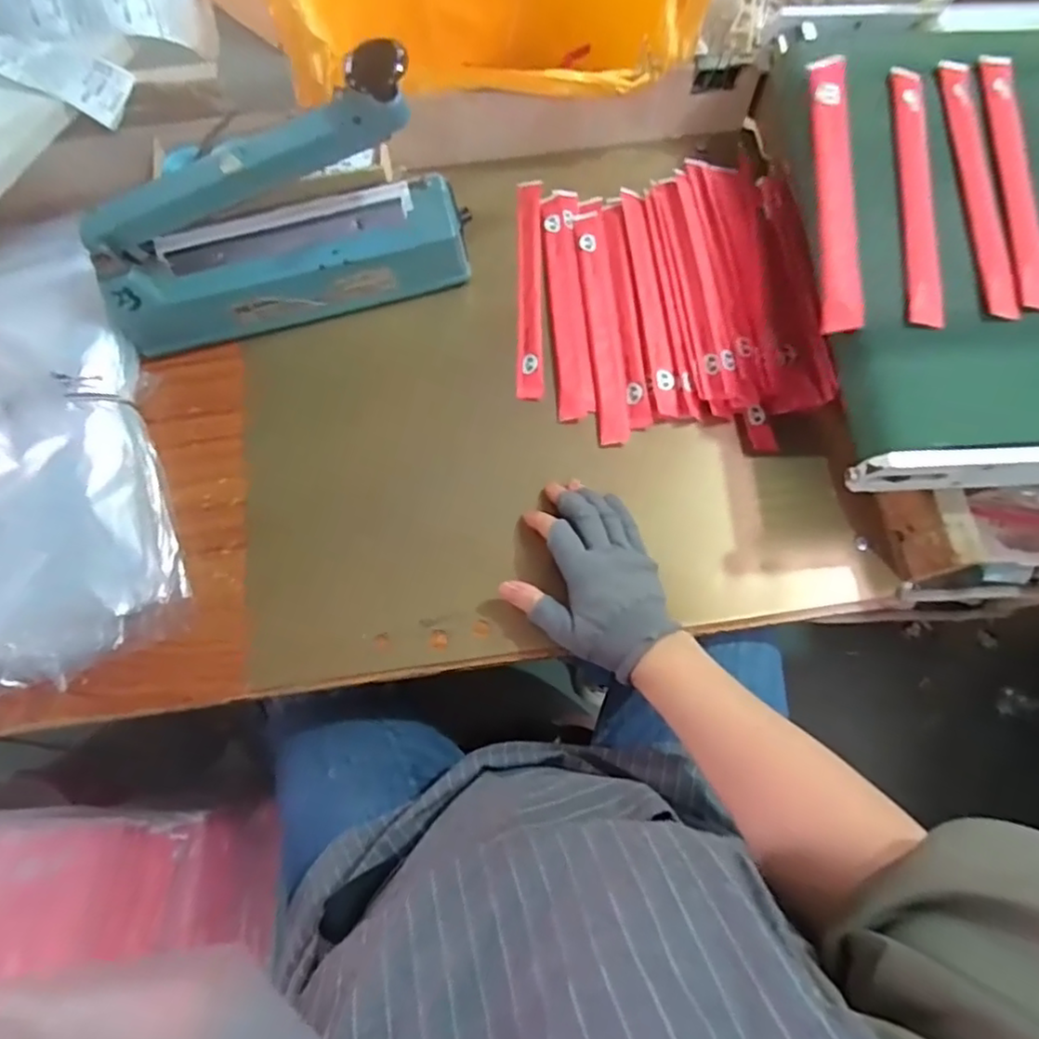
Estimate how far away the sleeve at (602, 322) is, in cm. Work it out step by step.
Endpoints: (587, 204), (616, 445)
Actual size ≈ 22.2 cm
Size in the image = √((616 - 587)² + (445 - 204)²) = 243 px
Focal length ≈ 630 px
Distance from the camera = focal length · actual size / size in the image = 630 · 22.2 / 243 = 57.6 cm
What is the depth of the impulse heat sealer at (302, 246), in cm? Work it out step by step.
Endpoints: (102, 295), (445, 179)
Actual size ≈ 29.6 cm
Size in the image = √((445 - 102)² + (295 - 179)²) = 362 px
Distance from the camera = focal length · actual size / size in the image = 630 · 29.6 / 362 = 51.5 cm
